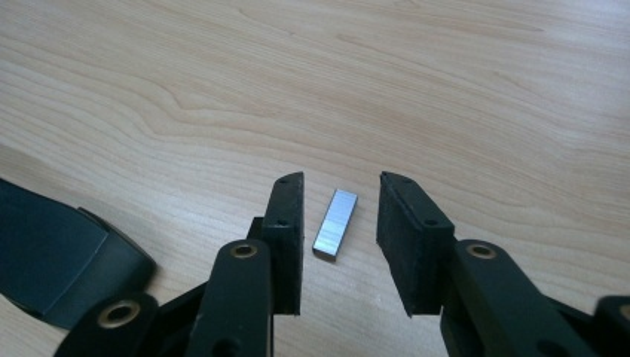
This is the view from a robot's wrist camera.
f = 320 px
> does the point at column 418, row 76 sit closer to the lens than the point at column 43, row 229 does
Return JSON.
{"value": false}
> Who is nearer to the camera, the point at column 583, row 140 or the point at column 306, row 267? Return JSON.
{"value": "point at column 306, row 267"}
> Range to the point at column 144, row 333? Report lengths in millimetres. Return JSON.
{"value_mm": 50}
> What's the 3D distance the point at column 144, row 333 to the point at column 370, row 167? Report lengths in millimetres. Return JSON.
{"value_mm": 156}
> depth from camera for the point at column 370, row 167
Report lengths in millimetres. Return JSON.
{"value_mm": 191}
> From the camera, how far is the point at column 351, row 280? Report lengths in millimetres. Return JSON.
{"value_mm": 160}
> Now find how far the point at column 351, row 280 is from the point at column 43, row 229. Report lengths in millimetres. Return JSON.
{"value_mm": 160}
